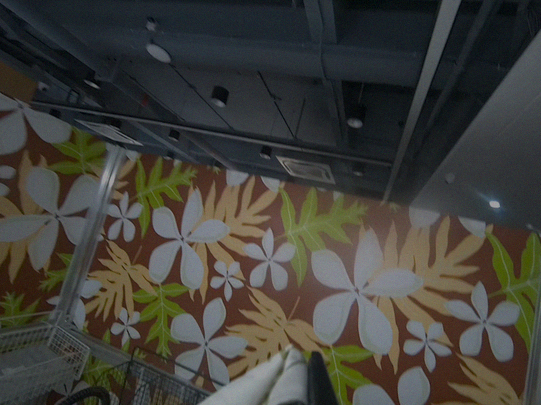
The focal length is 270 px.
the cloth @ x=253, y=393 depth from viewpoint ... 9 cm
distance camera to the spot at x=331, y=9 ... 199 cm
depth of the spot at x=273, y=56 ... 247 cm
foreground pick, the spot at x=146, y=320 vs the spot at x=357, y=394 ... the spot at x=357, y=394
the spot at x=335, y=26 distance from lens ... 210 cm
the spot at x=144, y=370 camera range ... 75 cm
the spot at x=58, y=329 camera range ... 85 cm
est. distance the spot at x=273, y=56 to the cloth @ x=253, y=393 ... 270 cm
